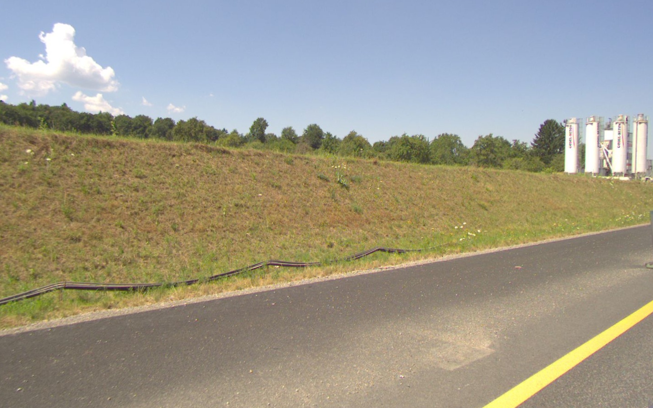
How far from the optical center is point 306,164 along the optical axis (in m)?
17.2

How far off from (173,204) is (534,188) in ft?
79.7

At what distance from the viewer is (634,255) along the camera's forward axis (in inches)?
458

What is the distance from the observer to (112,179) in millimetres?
11151

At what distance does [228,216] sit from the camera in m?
12.0

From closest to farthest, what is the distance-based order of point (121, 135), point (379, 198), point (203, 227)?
point (203, 227) < point (121, 135) < point (379, 198)

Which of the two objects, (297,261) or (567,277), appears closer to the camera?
(567,277)

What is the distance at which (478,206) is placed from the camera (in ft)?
71.7

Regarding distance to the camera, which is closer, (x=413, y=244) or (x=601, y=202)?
(x=413, y=244)

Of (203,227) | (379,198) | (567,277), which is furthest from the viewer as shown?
(379,198)

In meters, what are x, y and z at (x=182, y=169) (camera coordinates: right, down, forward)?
(-4.22, -0.95, 13.02)

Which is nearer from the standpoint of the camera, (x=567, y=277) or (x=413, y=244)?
(x=567, y=277)

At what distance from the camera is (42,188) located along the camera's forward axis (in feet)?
32.0

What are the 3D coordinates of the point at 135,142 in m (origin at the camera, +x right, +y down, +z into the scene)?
(-5.61, -1.74, 12.90)

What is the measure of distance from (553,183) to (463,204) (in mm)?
15229

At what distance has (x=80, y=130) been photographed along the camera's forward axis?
1327 centimetres

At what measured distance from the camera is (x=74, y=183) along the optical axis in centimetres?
1045

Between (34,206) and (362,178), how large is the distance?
474 inches

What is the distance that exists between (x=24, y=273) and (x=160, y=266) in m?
2.42

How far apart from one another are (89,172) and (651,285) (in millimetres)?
11763

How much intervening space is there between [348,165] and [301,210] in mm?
5425

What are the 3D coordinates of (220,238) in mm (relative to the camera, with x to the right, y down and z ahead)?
(-2610, 810, 11042)

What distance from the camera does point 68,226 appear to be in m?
9.13
